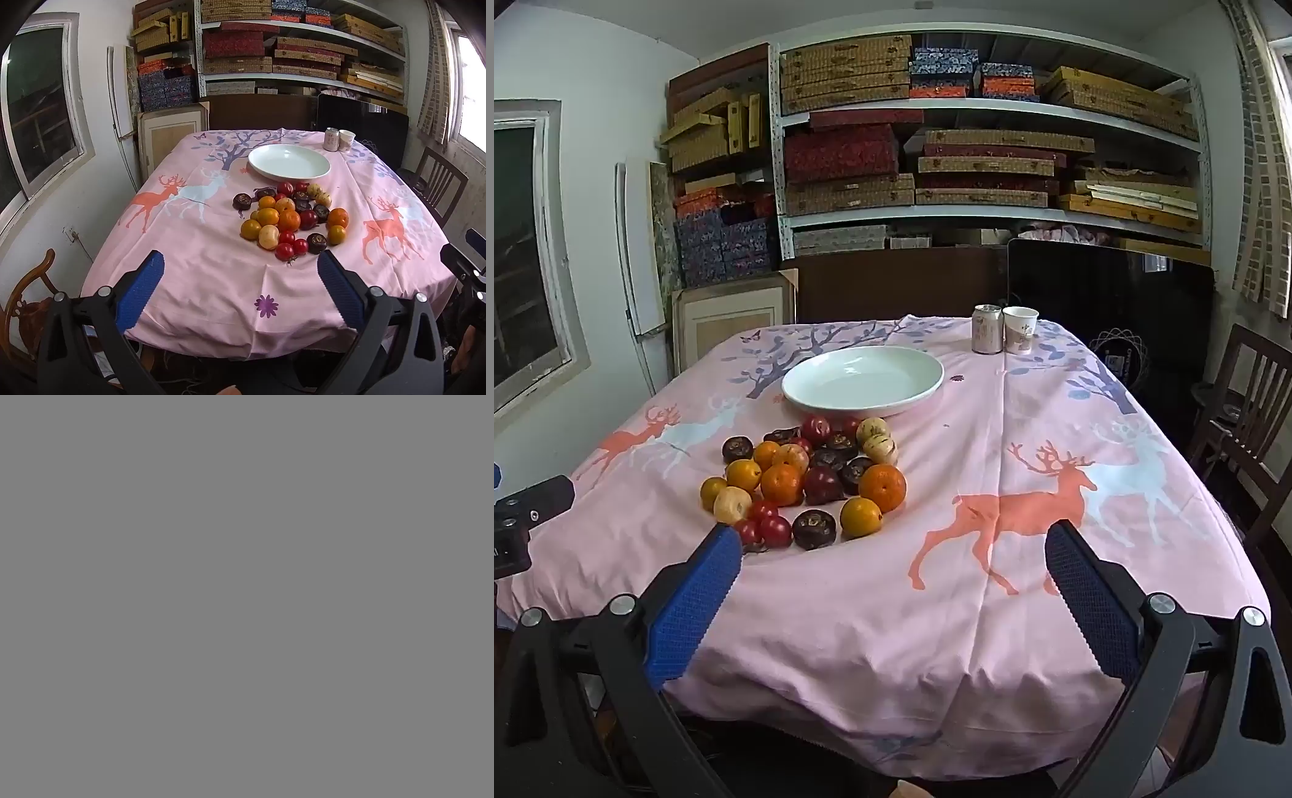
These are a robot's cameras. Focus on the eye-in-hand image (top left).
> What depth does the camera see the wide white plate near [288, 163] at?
~59.1 centimetres
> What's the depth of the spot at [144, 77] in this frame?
~126.6 centimetres
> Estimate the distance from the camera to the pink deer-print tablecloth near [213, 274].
~28.3 centimetres
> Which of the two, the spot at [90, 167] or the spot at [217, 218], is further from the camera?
the spot at [90, 167]
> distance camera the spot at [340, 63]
~101.2 centimetres
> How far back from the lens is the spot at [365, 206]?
~40.4 centimetres
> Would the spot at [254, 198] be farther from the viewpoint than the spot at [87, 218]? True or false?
false
